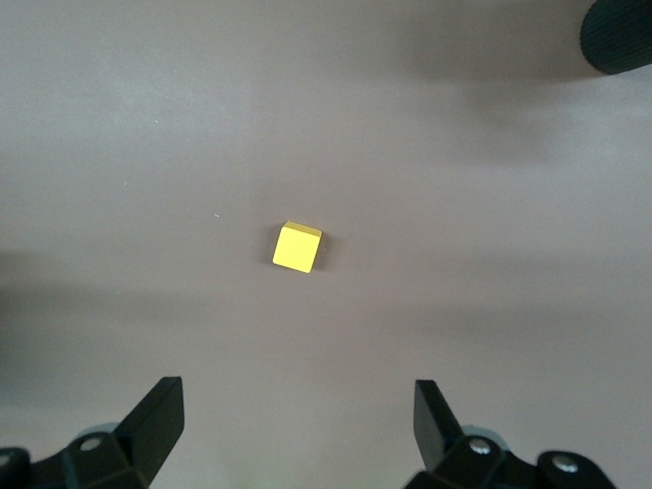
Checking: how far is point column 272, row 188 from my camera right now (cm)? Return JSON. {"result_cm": 53.0}
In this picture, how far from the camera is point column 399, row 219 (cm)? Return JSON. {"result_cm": 53.2}
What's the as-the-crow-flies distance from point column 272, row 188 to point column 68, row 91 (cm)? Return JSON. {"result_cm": 29.5}
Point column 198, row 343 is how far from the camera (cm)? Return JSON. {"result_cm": 58.2}
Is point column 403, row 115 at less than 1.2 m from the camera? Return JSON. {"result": true}
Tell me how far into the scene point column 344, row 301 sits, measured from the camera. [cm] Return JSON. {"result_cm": 56.0}
